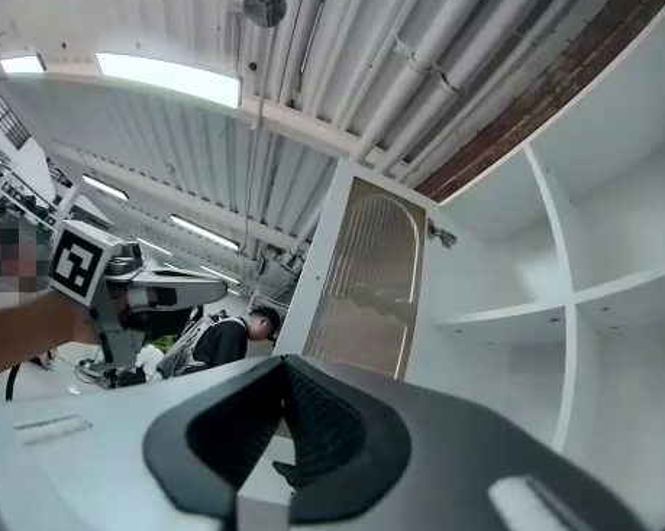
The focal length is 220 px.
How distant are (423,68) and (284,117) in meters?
0.990

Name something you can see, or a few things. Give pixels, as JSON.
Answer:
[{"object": "door", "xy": [373, 277]}]

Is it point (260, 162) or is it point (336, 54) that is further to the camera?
point (260, 162)

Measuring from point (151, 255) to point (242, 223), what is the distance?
2.930m

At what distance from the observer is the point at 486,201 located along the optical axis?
1.494ft

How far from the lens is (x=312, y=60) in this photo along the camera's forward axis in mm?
1060

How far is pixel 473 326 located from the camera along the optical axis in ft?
1.225

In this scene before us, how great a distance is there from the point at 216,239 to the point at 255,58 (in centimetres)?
270.9

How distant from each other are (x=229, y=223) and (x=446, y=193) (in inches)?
115.00

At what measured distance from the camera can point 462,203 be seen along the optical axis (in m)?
0.521

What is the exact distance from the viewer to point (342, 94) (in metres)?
1.268

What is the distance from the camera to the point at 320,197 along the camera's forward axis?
2335 mm

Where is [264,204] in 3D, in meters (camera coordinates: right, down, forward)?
(-0.881, -0.804, 2.707)

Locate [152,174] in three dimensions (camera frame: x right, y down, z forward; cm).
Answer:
(-270.0, -140.3, 248.1)

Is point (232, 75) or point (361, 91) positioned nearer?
point (232, 75)

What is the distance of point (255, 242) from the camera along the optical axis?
3.533 m

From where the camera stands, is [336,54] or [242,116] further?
[242,116]

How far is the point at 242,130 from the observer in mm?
1668
